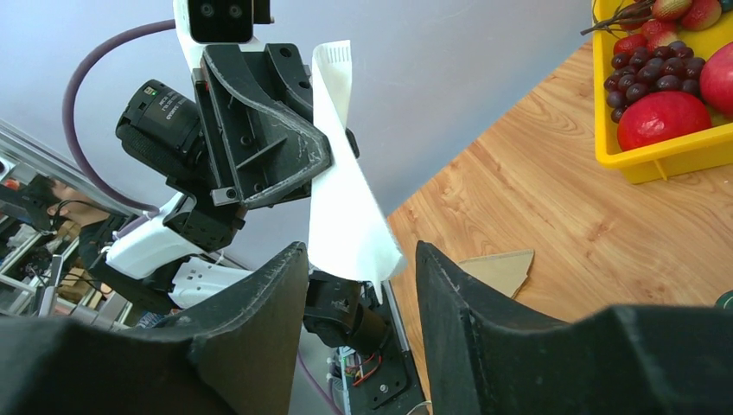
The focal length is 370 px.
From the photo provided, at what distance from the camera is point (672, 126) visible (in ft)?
1.20

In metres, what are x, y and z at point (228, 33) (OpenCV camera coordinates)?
(-0.090, -0.115, 0.247)

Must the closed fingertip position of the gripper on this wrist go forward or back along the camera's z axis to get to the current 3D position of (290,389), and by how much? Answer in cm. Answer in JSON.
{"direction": "back", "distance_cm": 3.7}

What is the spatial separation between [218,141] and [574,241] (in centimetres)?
40.8

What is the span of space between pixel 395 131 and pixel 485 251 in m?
0.31

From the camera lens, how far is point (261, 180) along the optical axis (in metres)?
0.22

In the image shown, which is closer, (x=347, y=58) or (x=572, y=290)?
(x=347, y=58)

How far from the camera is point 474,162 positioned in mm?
662

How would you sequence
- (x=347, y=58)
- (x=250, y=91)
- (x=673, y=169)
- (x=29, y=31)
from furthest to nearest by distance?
1. (x=29, y=31)
2. (x=673, y=169)
3. (x=250, y=91)
4. (x=347, y=58)

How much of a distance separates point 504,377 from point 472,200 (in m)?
0.58

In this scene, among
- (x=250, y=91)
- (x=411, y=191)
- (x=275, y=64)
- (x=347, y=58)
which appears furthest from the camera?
(x=411, y=191)

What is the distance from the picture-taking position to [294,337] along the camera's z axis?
116mm

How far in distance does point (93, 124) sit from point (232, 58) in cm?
55.1

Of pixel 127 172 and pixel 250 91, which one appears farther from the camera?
pixel 127 172

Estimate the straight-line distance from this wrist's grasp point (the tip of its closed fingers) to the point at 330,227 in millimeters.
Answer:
28

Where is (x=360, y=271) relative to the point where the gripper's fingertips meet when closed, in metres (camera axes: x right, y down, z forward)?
(0.005, 0.012, 0.016)

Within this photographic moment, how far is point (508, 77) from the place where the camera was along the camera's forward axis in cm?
70.0

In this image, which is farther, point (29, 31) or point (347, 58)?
point (29, 31)

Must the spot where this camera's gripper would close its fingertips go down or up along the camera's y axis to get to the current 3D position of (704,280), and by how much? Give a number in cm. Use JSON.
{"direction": "down", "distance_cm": 4.9}

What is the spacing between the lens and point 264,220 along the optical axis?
793 mm

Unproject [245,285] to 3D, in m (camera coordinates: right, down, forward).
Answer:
(-0.031, 0.021, 0.097)

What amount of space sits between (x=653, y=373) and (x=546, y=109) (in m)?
0.66

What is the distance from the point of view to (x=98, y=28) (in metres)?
0.55

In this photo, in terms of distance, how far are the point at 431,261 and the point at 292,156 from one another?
10.0cm

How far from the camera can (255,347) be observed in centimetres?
7.7

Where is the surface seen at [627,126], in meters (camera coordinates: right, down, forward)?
(0.288, -0.086, 0.399)

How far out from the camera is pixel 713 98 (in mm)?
366
